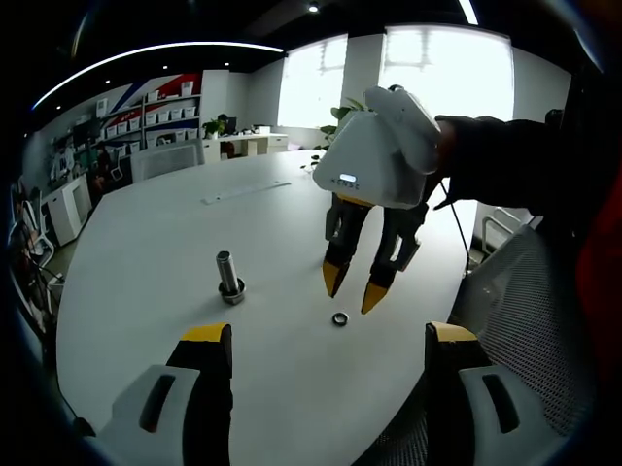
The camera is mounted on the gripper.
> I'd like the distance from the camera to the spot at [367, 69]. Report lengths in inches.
Approximately 83.7 inches.
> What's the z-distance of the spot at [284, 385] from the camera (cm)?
15.5 centimetres from the camera.
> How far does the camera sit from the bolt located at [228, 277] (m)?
0.216 metres, roughly.
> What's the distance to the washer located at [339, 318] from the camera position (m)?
Close to 0.234 metres.
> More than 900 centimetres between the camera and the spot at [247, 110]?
No.
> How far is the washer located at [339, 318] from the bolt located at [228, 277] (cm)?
About 13.9 centimetres apart.
